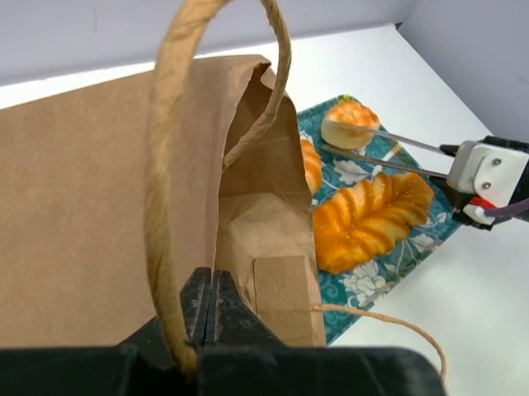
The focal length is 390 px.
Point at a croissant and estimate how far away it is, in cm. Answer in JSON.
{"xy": [360, 223], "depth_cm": 47.5}
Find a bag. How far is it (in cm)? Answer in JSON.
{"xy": [30, 195], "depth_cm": 23.3}
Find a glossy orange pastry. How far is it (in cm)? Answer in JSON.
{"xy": [316, 158], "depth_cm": 49.5}
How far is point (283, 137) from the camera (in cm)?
24.0
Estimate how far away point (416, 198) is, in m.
0.511
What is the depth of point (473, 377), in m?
0.455
